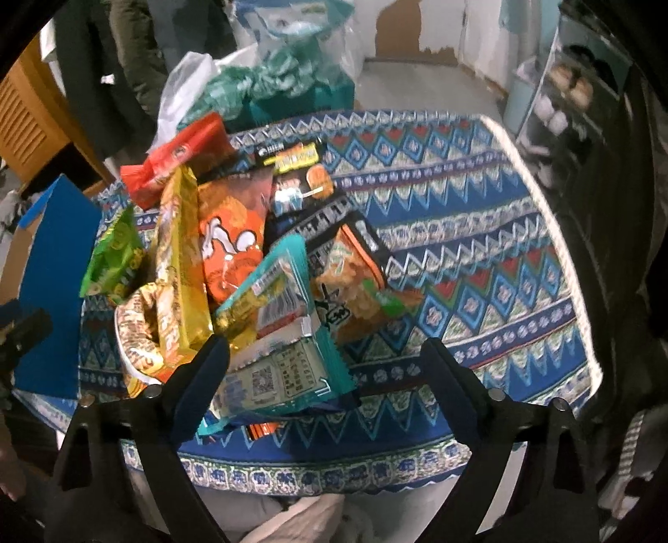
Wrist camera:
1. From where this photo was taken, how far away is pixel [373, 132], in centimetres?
about 28.8 cm
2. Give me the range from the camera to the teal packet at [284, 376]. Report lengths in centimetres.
about 11.9 cm
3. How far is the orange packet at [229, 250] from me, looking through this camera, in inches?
about 7.4 in
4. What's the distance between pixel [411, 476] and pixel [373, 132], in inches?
about 14.0 in
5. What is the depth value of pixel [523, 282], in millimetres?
about 192 mm
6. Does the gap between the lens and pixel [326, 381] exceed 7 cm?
yep
